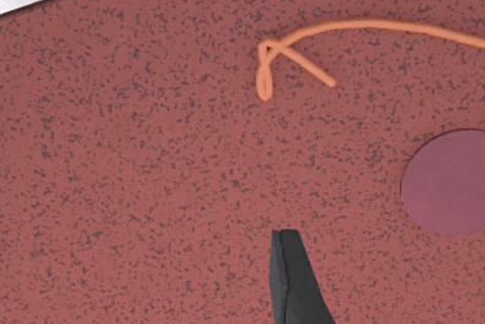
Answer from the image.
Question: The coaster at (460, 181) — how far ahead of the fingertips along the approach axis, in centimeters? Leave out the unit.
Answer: 27.9

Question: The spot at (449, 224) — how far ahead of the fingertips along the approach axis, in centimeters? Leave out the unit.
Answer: 27.8

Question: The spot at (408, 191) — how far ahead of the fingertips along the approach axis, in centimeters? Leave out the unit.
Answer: 27.9

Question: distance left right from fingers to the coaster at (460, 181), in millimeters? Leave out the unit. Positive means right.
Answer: 207

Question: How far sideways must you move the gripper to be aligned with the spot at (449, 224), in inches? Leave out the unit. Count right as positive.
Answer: 8.0

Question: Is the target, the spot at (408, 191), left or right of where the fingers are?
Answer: right

